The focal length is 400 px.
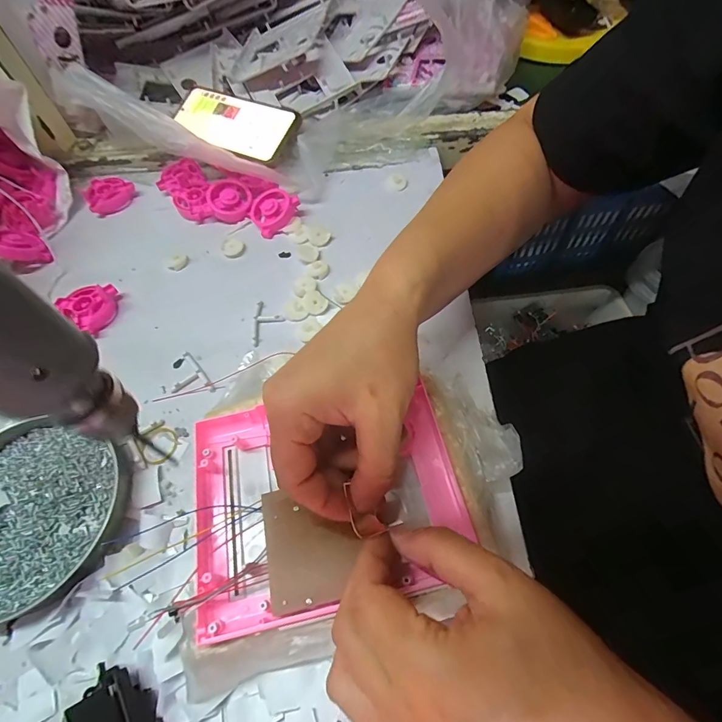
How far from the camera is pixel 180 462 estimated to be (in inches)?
12.12

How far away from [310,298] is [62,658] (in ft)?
0.995

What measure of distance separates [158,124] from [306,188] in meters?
0.156

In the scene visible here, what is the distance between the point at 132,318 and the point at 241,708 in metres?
0.325

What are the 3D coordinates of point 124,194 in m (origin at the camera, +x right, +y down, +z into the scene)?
(-0.280, -0.197, 0.469)

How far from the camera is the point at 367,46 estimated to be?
1.677ft

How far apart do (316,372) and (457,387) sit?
16.9cm

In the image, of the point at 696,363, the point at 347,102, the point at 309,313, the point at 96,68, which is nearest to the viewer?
the point at 696,363

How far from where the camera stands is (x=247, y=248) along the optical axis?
1.384ft

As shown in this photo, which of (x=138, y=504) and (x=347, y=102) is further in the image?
(x=347, y=102)

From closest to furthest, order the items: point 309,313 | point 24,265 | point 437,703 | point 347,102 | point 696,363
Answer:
point 437,703 → point 696,363 → point 309,313 → point 24,265 → point 347,102

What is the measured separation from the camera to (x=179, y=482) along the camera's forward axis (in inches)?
11.82

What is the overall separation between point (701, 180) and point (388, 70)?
0.424 metres

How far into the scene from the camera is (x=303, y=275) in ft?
1.281

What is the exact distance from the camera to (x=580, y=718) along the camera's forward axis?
14.0 cm

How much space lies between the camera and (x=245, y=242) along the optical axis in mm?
425

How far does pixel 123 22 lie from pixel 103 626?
718 millimetres

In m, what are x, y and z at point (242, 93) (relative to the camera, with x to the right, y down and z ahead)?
(-0.152, -0.343, 0.508)

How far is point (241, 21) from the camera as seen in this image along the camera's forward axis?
0.606m

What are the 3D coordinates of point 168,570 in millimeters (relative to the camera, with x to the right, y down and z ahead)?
(-129, 141, 266)

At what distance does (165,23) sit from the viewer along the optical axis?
0.577 meters

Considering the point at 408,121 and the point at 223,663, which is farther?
the point at 408,121

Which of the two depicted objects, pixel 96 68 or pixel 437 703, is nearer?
pixel 437 703
